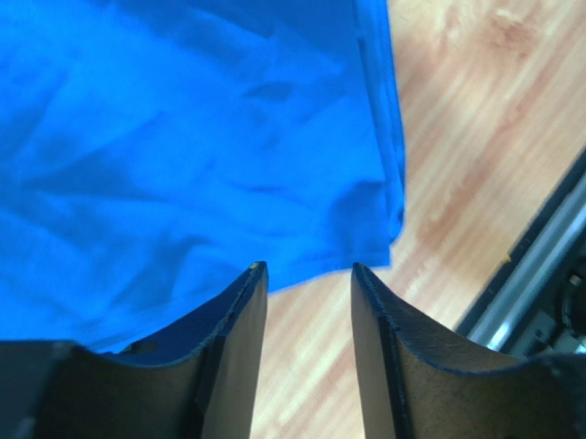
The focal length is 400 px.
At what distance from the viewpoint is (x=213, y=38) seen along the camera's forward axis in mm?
200

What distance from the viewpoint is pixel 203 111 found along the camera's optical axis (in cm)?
20.4

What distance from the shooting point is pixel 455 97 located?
254mm

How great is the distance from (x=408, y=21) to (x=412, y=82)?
0.04 meters

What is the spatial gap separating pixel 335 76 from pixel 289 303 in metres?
0.14

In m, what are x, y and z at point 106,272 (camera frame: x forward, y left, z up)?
(0.202, 0.093, -0.027)

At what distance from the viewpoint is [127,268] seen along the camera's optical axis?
20.5 centimetres

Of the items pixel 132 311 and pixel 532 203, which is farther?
pixel 532 203

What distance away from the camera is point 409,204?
0.26 m

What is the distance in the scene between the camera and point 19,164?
0.18 metres

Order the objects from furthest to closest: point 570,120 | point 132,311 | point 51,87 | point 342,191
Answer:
1. point 570,120
2. point 342,191
3. point 132,311
4. point 51,87

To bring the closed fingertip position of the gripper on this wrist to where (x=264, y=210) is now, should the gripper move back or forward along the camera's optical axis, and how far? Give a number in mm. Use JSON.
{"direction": "forward", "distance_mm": 74}

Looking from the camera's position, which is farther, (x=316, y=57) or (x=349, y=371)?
(x=349, y=371)

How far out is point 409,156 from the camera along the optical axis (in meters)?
0.25

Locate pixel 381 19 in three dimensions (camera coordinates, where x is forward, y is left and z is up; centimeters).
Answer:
(22.8, -5.2, 11.6)

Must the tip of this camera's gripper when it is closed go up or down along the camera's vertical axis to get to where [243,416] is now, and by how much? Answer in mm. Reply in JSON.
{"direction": "down", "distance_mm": 29}

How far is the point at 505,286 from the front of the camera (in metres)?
0.30

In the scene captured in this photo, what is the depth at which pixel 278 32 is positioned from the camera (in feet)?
0.69

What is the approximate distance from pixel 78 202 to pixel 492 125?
258 millimetres

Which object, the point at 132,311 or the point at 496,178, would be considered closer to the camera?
the point at 132,311

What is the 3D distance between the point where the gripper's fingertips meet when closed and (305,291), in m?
0.10

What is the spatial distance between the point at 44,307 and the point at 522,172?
313mm

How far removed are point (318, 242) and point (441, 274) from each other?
0.10m

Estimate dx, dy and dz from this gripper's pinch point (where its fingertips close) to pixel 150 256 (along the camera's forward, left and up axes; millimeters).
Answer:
(59, 79, 1)

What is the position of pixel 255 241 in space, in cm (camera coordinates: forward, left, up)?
(22.4, 2.1, -1.3)

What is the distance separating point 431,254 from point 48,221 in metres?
0.23

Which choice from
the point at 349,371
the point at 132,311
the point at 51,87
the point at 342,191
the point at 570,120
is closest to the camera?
the point at 51,87
